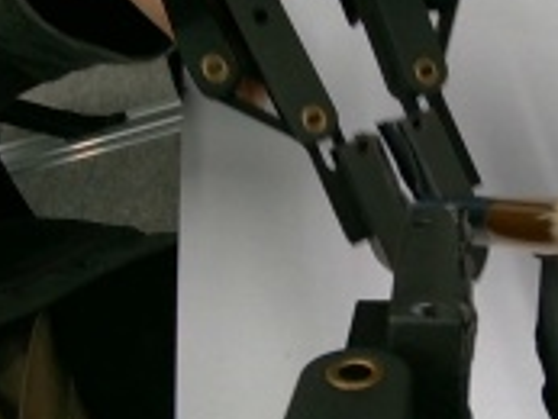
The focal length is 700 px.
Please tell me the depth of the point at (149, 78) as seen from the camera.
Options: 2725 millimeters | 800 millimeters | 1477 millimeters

1477 millimeters

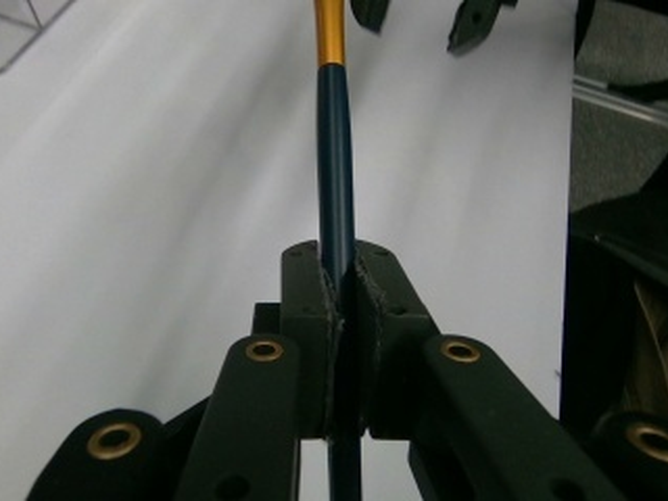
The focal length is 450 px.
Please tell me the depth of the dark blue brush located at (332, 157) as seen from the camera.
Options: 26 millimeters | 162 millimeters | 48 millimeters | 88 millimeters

88 millimeters

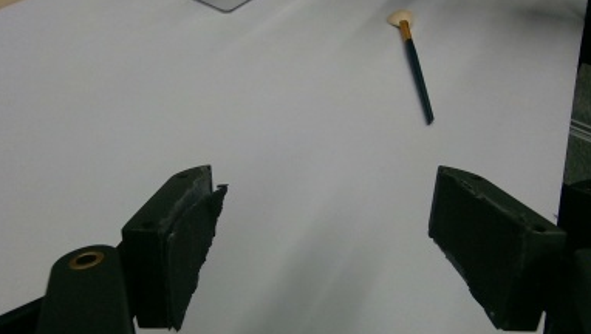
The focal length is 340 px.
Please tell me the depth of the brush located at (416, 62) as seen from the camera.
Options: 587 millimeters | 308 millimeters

308 millimeters

